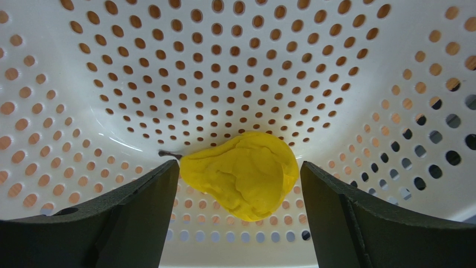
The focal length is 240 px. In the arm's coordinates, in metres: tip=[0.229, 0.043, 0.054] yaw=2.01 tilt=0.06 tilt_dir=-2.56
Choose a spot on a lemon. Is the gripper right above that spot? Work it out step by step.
Lemon: pixel (240, 176)
Going straight down, the gripper lands at: (240, 155)
Offset right in the picture ~ 0.000 m
Offset up in the picture ~ -0.007 m
Picture right, in the arm's axes = (cos(yaw), sin(yaw)) = (cos(2.01), sin(2.01)) = (-0.425, 0.905)
Picture up, in the arm's axes = (-sin(yaw), cos(yaw)) = (-0.905, -0.425)
Move = offset right * picture right + offset up * picture up = 0.000 * (-0.425, 0.905) + (-0.007) * (-0.905, -0.425) = (0.006, 0.003) m
Target = tip + move = (0.229, 0.043) + (0.006, 0.003) = (0.235, 0.046) m
Length of the move = sqrt(0.006**2 + 0.003**2) = 0.007 m
Lined up (within 0.02 m)? 0.007 < 0.02, so yes
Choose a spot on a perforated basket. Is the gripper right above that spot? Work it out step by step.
Perforated basket: pixel (223, 67)
Going straight down, the gripper lands at: (240, 155)
Offset right in the picture ~ -0.011 m
Offset up in the picture ~ 0.043 m
Picture right, in the arm's axes = (cos(yaw), sin(yaw)) = (cos(2.01), sin(2.01)) = (-0.425, 0.905)
Picture up, in the arm's axes = (-sin(yaw), cos(yaw)) = (-0.905, -0.425)
Move = offset right * picture right + offset up * picture up = -0.011 * (-0.425, 0.905) + 0.043 * (-0.905, -0.425) = (-0.034, -0.028) m
Target = tip + move = (0.229, 0.043) + (-0.034, -0.028) = (0.195, 0.015) m
Length of the move = sqrt((-0.034)**2 + (-0.028)**2) = 0.044 m
Lined up (within 0.02 m)? 0.044 >= 0.02, so no
